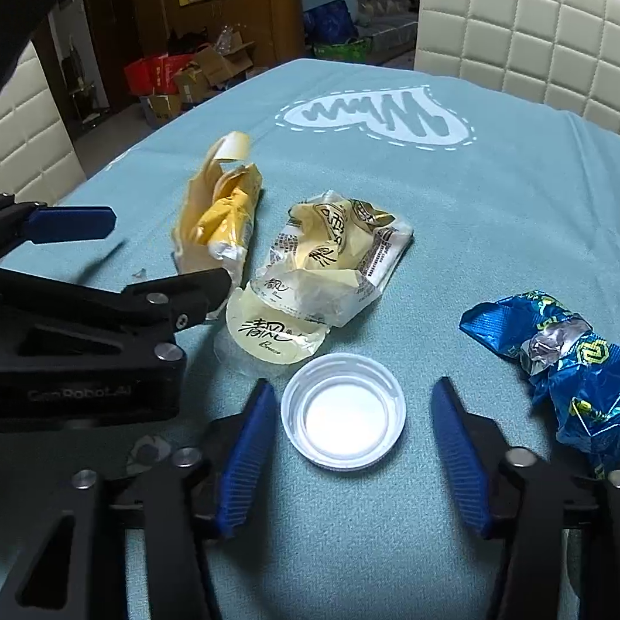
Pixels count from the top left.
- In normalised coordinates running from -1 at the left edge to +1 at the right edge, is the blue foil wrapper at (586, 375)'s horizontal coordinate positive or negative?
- Positive
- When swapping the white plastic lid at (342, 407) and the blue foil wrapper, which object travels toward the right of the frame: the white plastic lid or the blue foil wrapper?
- The white plastic lid
